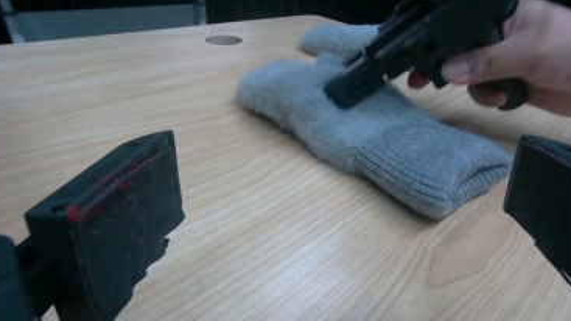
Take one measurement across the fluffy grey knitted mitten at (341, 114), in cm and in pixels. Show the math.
True size ≈ 18.5 cm
Edge pixels: (262, 69), (478, 193)
Apparent size = √((478 − 262)² + (193 − 69)²) = 249 px
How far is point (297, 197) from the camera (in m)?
0.198
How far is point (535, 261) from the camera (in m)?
0.170
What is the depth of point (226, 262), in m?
0.154
